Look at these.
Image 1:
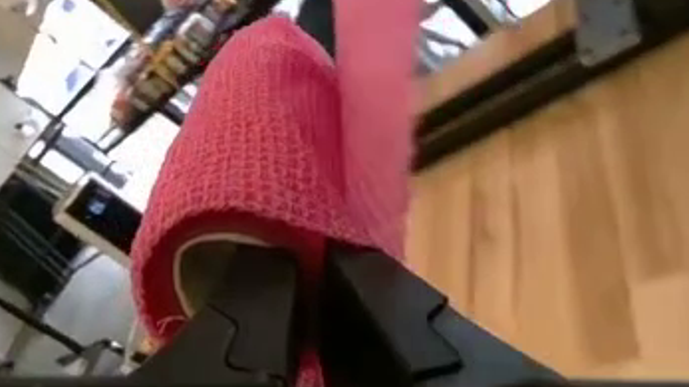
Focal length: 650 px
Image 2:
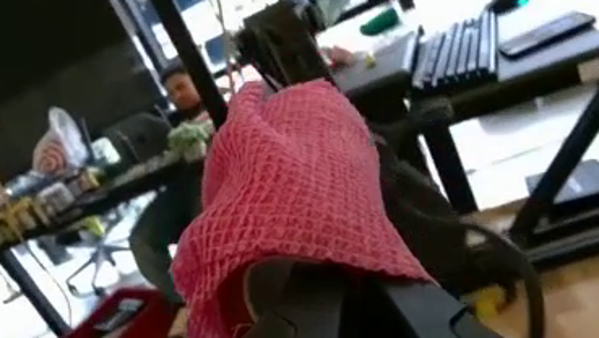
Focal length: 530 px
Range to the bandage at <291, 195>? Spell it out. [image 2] Ten centimetres.
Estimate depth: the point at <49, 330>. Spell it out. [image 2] Three hundred seven centimetres.
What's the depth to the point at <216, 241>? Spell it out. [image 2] Ten centimetres.
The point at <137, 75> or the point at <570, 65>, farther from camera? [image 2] The point at <137, 75>.
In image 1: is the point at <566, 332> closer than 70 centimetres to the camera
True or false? True.
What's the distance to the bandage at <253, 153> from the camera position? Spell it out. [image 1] Ten centimetres.
